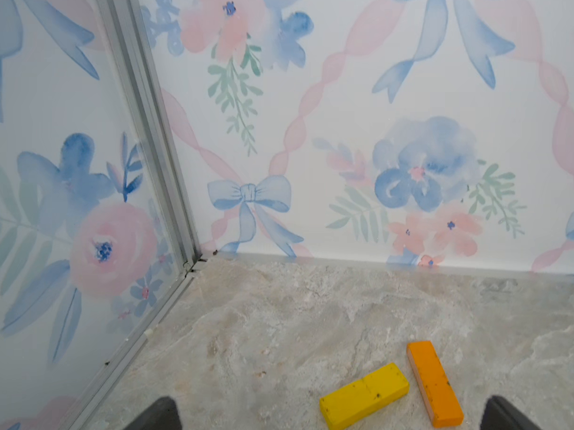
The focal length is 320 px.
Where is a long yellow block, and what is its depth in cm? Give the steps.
Location: (369, 394)
Edge pixels: (324, 418), (403, 375)
Apparent span = √((403 - 324)² + (418 - 375)²) = 90 px
Physical span ≈ 9.1 cm
Depth = focal length · physical span / apparent span = 320 · 9.1 / 90 = 32.4 cm
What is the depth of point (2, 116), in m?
0.292
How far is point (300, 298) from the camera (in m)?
0.457
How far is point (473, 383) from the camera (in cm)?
34.2
